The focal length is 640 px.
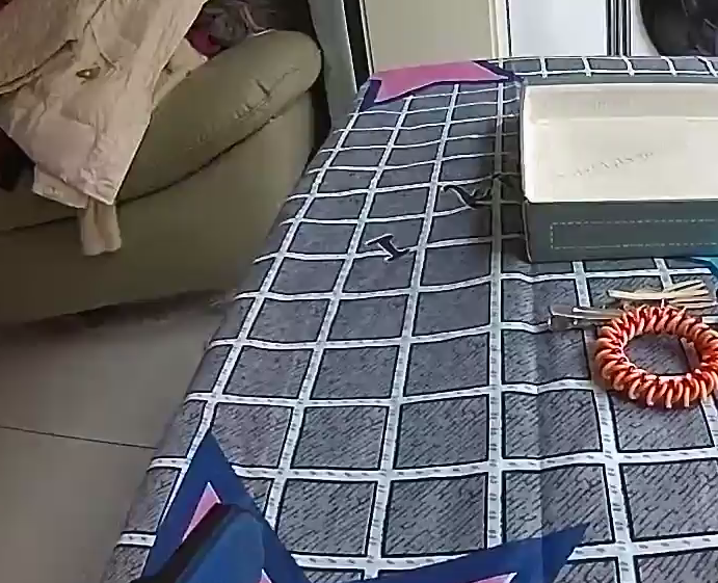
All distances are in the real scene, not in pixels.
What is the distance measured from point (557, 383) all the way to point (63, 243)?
44.93 inches

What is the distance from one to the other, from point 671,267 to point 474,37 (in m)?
1.00

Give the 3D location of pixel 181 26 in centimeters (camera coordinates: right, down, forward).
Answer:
(-36.1, -49.4, 112.1)

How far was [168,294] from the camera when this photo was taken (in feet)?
4.27

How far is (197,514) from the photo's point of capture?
0.24 m

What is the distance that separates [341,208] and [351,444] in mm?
204

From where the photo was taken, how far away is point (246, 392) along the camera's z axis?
11.55 inches

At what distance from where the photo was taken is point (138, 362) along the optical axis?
1.29 m

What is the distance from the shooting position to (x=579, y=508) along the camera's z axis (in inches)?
7.90

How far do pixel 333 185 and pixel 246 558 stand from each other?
1.219 feet

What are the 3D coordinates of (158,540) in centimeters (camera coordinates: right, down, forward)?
(-8.3, 9.4, 23.1)

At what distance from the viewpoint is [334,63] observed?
130.6 cm

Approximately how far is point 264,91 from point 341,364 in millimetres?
830

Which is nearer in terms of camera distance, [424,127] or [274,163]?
[424,127]

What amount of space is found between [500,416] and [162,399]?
1.05 meters

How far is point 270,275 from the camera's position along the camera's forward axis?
37.0 centimetres

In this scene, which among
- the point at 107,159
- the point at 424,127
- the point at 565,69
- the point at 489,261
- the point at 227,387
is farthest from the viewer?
the point at 107,159

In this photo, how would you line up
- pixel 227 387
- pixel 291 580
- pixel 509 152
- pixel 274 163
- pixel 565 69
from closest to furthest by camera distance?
pixel 291 580, pixel 227 387, pixel 509 152, pixel 565 69, pixel 274 163

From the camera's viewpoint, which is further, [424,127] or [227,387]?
[424,127]

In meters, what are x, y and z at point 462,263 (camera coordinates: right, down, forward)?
(0.055, -0.015, 0.341)

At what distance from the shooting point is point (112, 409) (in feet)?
3.92

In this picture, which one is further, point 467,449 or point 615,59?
point 615,59

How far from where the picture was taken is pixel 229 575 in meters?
0.10
